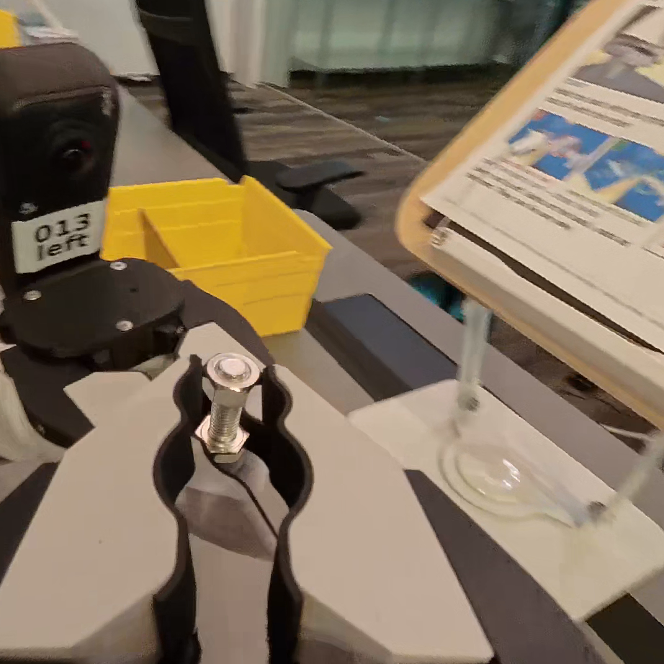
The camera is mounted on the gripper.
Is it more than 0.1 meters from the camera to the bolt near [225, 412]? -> Yes.
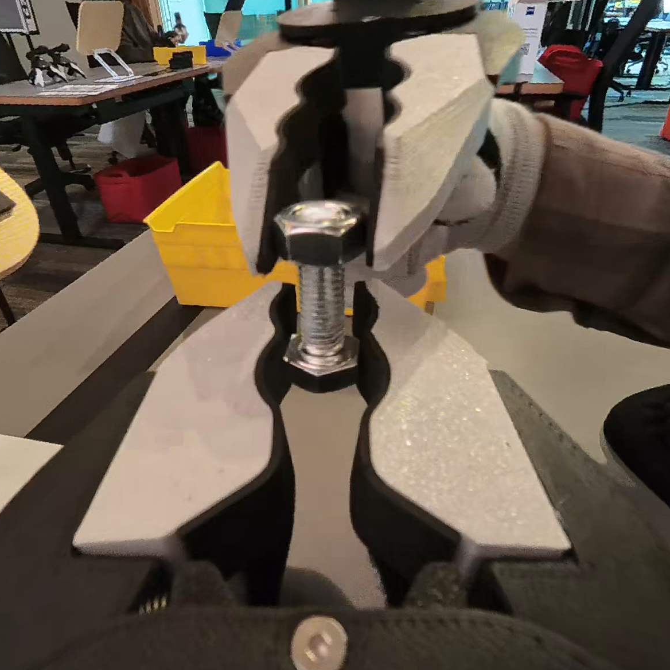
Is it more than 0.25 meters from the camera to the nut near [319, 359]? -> No.
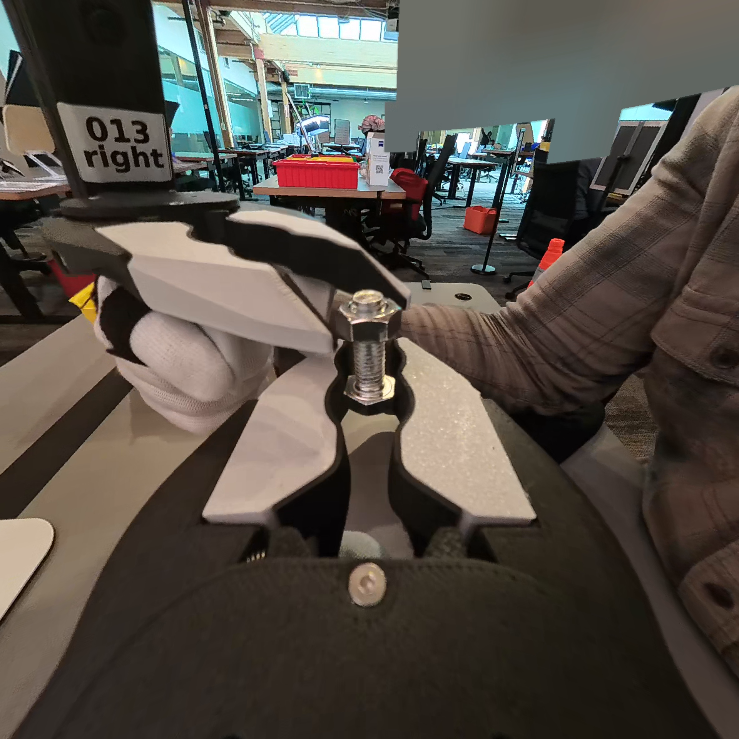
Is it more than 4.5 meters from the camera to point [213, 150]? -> No.
